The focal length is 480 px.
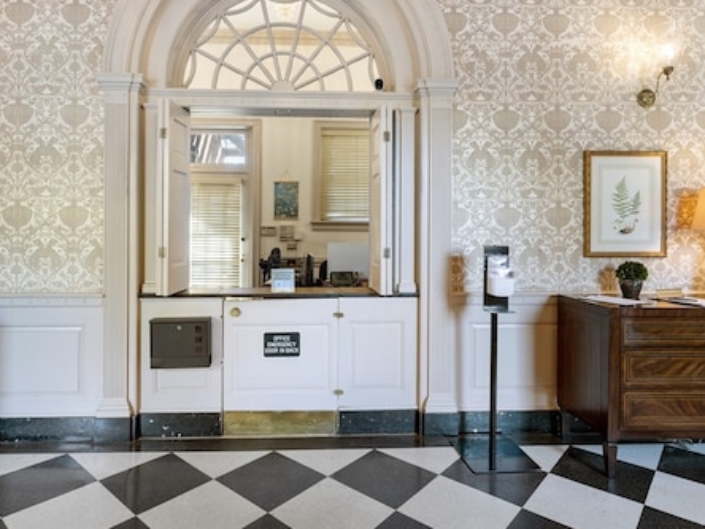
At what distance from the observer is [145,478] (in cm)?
256

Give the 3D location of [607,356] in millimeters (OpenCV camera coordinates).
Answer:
(1437, 524, 2831)

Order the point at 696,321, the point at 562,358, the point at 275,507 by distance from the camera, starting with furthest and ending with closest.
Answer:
the point at 562,358 → the point at 696,321 → the point at 275,507

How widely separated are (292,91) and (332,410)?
2209 mm

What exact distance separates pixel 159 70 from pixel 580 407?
3.52m

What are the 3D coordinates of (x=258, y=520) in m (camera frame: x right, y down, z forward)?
(-0.44, 1.19, 2.20)

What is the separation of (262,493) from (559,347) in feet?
7.22

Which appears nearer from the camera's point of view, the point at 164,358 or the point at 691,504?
the point at 691,504

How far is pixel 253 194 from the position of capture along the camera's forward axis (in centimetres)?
628

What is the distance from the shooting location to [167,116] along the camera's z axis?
3.11 m

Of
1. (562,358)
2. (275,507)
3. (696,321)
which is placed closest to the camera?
(275,507)

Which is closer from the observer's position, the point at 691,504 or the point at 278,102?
the point at 691,504

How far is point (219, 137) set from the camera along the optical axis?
6320 millimetres

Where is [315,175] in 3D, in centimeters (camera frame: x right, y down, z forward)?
(-52, -119, 646)

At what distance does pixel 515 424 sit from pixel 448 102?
2.26 m

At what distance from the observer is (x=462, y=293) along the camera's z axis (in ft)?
11.1

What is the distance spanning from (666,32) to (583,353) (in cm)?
233

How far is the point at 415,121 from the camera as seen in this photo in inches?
135

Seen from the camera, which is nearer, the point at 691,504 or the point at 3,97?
the point at 691,504

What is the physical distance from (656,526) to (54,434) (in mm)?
3442

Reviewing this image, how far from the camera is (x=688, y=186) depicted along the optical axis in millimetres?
3535

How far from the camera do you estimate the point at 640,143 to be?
138 inches

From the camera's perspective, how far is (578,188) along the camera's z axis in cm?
346
